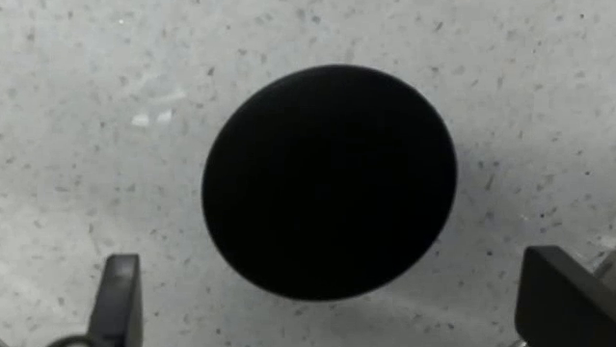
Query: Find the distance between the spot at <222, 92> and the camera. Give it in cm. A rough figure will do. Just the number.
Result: 22
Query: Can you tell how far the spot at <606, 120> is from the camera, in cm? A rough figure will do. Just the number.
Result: 25
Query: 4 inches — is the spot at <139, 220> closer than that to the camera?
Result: no
